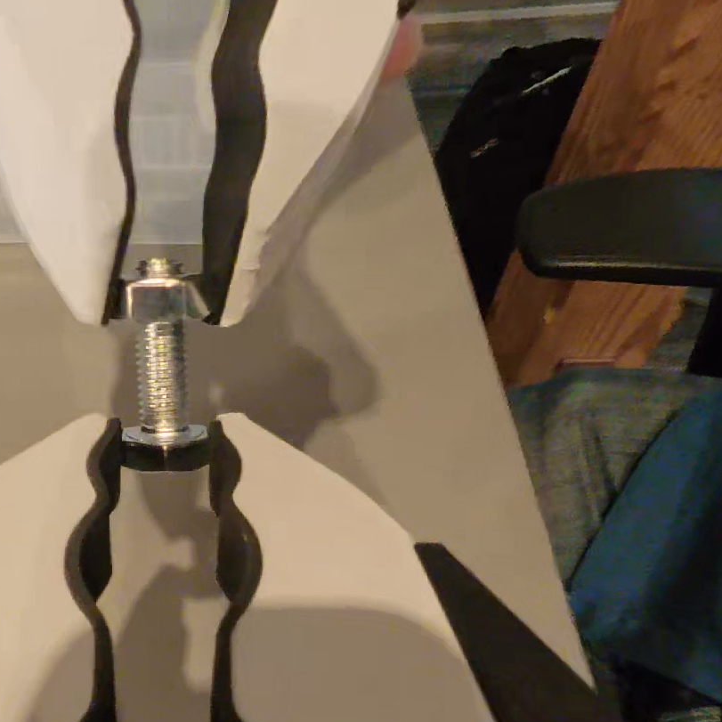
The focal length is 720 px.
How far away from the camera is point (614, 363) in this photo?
1.180 m

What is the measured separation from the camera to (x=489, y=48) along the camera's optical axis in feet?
7.413

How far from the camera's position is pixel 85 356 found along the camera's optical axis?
0.328 meters

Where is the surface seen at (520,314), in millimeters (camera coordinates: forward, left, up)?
(1204, -212, 50)

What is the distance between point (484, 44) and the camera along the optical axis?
7.457 ft

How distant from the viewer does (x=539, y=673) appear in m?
0.079

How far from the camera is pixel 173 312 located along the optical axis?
122mm

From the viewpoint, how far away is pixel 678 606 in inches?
17.00

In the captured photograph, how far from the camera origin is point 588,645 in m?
0.448

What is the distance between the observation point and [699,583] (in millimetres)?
436
